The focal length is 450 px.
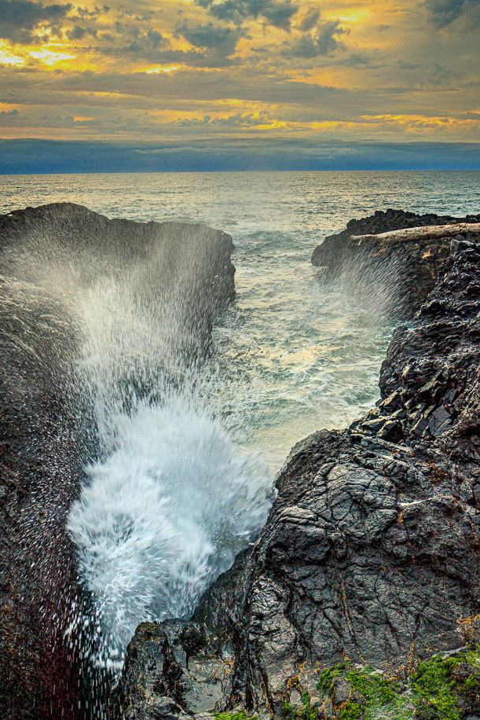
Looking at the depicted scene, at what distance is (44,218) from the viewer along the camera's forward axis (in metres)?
12.2

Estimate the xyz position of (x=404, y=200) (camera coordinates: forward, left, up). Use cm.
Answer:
(5912, -2125, 2048)

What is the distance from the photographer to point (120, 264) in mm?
12982

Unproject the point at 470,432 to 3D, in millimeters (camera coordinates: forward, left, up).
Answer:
(4126, -2096, -663)

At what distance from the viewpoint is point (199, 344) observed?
11408 millimetres

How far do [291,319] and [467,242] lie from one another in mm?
7102

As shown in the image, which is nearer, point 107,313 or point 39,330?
point 39,330

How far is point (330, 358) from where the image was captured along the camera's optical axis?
11.1 meters

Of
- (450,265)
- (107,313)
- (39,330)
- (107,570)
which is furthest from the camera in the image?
(107,313)

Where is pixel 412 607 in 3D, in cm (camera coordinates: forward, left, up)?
(297, -114, -164)

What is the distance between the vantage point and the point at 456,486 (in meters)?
3.71

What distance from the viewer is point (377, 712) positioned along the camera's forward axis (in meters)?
2.38

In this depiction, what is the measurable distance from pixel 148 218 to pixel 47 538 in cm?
3511

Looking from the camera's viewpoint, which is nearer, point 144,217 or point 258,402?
point 258,402

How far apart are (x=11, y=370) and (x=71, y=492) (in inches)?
62.9

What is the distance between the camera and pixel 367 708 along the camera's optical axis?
240 cm

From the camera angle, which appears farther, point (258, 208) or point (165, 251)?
point (258, 208)

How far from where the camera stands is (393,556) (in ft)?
10.6

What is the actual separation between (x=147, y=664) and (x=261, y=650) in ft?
3.05

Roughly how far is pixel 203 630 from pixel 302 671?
126 centimetres

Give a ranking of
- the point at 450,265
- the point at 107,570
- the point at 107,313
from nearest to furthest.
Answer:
the point at 107,570, the point at 450,265, the point at 107,313

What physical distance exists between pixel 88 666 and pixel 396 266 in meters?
12.9

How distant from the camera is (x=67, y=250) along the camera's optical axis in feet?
38.0
